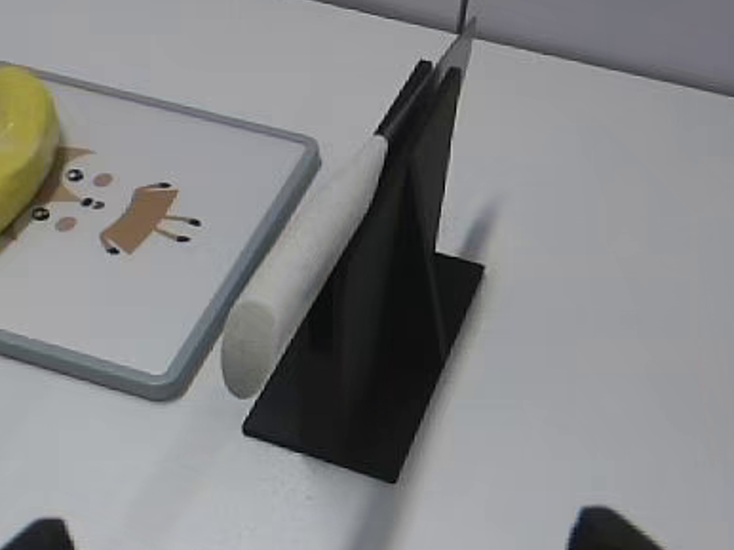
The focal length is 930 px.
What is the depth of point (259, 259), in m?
0.518
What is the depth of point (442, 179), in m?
0.465
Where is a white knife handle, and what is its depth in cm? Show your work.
Position in the image: (267, 314)
Opposite edges: (274, 245), (326, 277)
Apparent size = sqrt((326 - 274)^2 + (277 - 245)^2) = 61 px
Actual size: about 2.0 cm
Distance = focal length * actual size / apparent size = 930 * 2.0 / 61 = 30.5 cm
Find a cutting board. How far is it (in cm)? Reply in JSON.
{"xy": [111, 282], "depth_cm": 49.5}
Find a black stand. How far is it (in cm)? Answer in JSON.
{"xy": [347, 392], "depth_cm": 40.8}
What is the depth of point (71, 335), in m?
0.470
